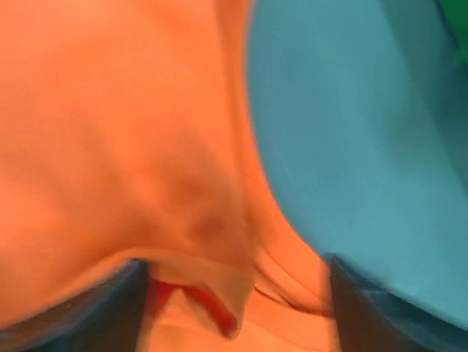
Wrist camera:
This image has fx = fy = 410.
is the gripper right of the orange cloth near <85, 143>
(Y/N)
Y
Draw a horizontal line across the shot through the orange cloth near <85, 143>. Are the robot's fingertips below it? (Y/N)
Y
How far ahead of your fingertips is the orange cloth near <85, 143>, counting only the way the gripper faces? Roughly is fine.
roughly 0.05 meters
